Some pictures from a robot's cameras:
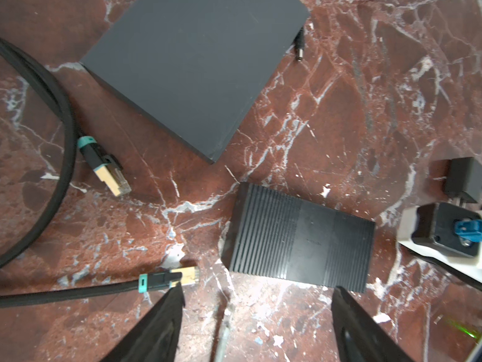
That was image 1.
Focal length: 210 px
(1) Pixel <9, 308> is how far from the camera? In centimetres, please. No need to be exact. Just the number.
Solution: 15
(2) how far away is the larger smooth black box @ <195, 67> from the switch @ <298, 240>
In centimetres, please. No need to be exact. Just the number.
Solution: 15
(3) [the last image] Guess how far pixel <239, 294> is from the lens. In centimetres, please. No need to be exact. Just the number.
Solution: 19
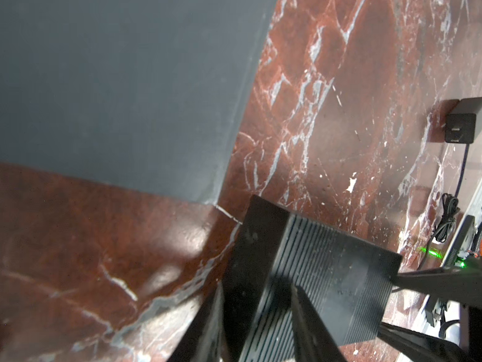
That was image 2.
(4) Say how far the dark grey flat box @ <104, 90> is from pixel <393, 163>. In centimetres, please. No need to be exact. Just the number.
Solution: 21
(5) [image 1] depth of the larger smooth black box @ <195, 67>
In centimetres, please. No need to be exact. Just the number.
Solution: 16
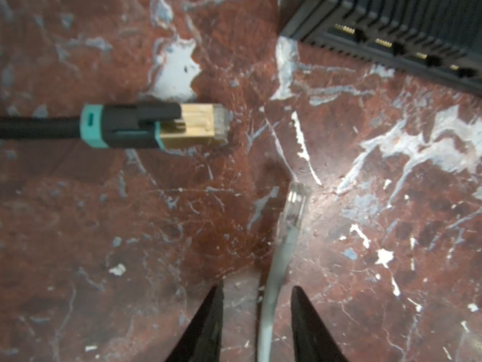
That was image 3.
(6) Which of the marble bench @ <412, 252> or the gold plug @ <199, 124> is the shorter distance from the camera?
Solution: gold plug
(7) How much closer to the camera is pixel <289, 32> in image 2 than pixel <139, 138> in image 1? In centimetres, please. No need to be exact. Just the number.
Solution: 7
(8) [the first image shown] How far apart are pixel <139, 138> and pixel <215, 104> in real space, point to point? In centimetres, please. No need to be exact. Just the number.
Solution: 7
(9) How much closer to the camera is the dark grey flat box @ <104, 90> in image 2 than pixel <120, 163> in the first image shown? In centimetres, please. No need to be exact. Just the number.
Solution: 12
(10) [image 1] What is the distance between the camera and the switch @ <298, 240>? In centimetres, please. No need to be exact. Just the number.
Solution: 18
